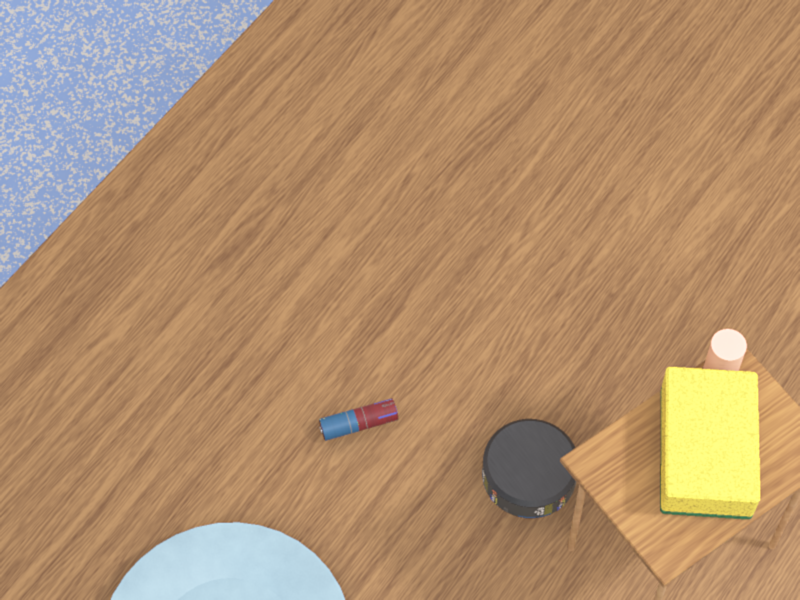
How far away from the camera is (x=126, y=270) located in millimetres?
1709

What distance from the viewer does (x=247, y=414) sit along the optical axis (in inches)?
64.39

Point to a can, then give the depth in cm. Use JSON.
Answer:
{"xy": [528, 468], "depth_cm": 156.8}

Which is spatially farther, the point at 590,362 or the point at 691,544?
the point at 590,362

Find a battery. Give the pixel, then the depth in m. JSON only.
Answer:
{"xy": [358, 419], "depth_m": 1.610}

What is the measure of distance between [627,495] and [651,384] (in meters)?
0.283

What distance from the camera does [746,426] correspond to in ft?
4.465

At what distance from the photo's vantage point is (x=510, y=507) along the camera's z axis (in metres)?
1.567

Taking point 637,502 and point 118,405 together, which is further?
point 118,405

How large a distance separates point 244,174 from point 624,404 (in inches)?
17.32

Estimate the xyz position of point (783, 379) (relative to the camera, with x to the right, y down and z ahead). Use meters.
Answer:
(0.355, 0.074, 1.645)

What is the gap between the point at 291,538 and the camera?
5.114ft

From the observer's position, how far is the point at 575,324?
5.495 ft

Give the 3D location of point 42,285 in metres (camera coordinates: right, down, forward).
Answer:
(-0.342, -0.014, 1.703)

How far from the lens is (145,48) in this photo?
283.6 cm

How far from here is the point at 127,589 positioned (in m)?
1.540

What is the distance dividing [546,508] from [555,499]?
1.3 centimetres

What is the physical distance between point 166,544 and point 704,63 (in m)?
0.734

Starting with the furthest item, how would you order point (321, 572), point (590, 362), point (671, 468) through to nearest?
point (590, 362) → point (321, 572) → point (671, 468)
